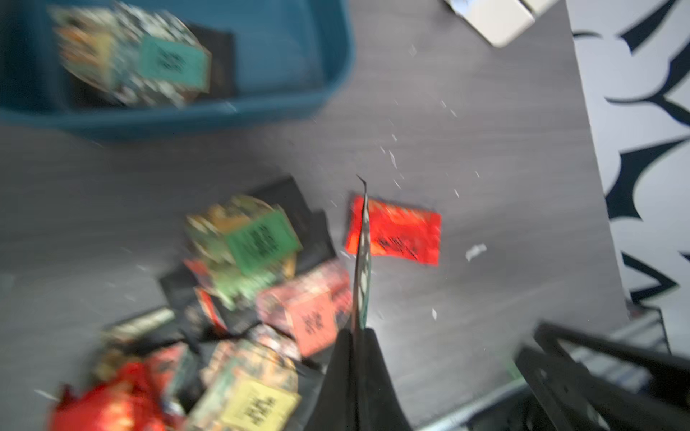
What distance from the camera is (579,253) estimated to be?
0.368m

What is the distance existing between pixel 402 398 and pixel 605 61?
0.616m

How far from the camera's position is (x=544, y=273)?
0.340 metres

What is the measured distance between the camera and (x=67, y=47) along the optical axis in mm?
186

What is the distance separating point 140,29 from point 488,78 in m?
0.401

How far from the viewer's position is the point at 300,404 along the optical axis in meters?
0.200

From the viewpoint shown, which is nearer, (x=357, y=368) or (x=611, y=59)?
(x=357, y=368)

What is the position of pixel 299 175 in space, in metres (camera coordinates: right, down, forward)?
(-0.050, -0.032, 0.242)

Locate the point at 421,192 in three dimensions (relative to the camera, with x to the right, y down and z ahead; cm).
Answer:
(8.6, -1.8, 28.7)

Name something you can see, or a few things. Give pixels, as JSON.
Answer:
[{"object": "held tea bag", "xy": [362, 262]}]

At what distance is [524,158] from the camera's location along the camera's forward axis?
35.0 cm

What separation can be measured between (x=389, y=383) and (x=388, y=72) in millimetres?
300

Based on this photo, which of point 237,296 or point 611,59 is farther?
point 611,59

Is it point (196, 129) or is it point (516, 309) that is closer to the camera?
point (196, 129)

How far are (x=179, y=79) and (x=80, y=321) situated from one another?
193mm

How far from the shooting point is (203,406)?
170 millimetres

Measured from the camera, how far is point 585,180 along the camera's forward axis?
39.1 centimetres

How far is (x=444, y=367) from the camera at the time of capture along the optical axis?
0.274 metres
